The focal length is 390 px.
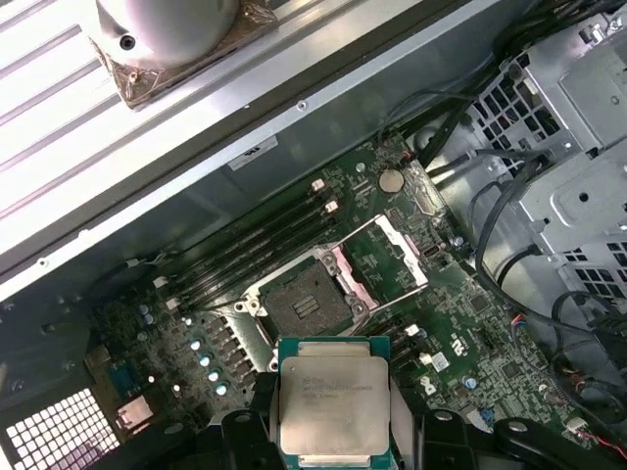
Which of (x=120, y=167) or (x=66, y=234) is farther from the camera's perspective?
(x=120, y=167)

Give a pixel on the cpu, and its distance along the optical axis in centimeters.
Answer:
[335,403], 15.2 centimeters

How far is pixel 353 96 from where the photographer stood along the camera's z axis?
200 millimetres

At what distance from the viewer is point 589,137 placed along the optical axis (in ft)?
0.80

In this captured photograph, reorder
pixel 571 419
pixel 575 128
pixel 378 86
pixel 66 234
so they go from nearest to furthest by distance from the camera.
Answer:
1. pixel 66 234
2. pixel 378 86
3. pixel 575 128
4. pixel 571 419

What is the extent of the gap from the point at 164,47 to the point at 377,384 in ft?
1.05

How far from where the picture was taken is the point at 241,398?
312 mm

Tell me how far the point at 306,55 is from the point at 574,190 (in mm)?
248

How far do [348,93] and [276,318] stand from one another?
19.1 centimetres

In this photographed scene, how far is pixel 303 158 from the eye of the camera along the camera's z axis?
0.917 ft

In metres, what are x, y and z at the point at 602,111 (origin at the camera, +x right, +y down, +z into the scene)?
(0.183, -0.081, 0.242)

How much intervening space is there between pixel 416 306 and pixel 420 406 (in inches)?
7.90

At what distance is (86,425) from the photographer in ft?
0.85

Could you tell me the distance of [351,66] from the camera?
17.9 cm

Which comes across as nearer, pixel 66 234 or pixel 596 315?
pixel 66 234

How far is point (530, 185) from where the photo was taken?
9.46 inches

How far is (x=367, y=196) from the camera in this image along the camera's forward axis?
1.064 ft

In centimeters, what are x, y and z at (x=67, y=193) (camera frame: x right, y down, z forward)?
(-22.4, -4.2, 35.4)
